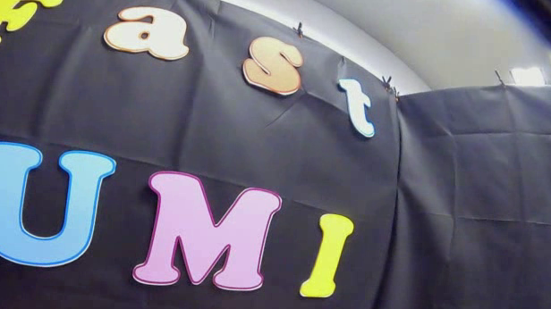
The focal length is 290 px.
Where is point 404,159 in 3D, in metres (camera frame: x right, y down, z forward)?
(0.590, -0.014, 1.214)

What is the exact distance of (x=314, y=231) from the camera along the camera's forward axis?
85.9 cm

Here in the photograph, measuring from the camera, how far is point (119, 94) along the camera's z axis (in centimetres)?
65.9

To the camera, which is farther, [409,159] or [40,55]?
[409,159]

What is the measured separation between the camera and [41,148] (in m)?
0.507

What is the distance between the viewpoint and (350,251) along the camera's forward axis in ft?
3.057

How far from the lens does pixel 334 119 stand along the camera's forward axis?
3.439 feet

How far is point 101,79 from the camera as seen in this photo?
25.30 inches

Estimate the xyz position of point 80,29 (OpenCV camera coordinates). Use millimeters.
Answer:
(-500, -474, 638)

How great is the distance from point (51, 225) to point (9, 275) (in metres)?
0.200

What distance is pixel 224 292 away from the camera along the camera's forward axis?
2.205 feet

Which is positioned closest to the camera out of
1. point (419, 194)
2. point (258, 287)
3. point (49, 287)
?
point (49, 287)

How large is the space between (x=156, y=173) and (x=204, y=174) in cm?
12.4

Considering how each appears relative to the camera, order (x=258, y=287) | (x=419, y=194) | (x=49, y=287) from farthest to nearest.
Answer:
(x=419, y=194) > (x=258, y=287) > (x=49, y=287)

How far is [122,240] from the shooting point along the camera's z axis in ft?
1.848

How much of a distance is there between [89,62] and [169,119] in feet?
0.979

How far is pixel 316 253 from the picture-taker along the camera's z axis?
848 mm

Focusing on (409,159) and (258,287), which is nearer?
(258,287)

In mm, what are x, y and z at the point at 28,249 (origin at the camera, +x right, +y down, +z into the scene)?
(-538, 214, 421)

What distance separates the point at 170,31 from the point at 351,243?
98.0 centimetres

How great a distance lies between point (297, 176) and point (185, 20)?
2.272 ft

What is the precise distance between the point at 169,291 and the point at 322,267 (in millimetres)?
495
